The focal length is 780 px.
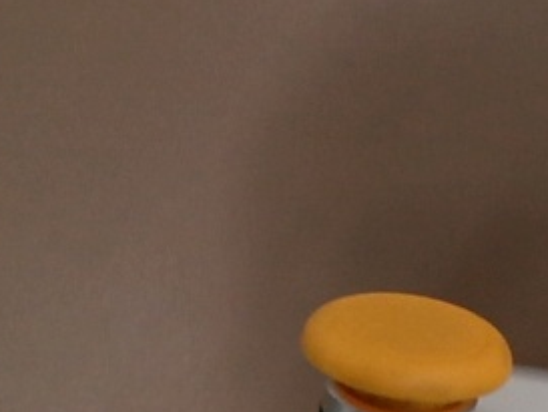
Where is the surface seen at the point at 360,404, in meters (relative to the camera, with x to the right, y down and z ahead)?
(0.015, 0.034, 0.133)

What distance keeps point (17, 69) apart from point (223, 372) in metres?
0.206

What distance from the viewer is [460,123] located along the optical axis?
422mm

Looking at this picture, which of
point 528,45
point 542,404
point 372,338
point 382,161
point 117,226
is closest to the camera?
point 372,338

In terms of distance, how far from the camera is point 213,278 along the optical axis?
0.467 m

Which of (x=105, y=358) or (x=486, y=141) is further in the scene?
(x=105, y=358)

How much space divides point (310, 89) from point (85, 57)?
0.123m

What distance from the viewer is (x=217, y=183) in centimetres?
45.5

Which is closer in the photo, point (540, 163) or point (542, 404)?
point (542, 404)

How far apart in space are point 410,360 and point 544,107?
319 millimetres

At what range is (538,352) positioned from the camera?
44.2cm

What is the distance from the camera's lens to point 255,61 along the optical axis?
436mm

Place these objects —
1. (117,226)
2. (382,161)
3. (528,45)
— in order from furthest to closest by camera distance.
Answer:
(117,226) > (382,161) > (528,45)

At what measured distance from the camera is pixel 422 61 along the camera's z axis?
1.375ft

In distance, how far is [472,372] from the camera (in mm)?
128

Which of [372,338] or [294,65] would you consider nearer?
[372,338]

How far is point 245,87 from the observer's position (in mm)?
440

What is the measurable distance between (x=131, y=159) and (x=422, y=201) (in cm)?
16.5

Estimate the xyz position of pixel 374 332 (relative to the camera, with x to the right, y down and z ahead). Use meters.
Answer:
(0.018, 0.023, 0.140)

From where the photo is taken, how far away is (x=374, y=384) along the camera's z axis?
0.130 m

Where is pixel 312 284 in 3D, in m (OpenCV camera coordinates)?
(0.023, 0.046, 0.458)

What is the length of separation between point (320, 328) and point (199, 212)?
1.057ft

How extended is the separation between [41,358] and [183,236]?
0.120m
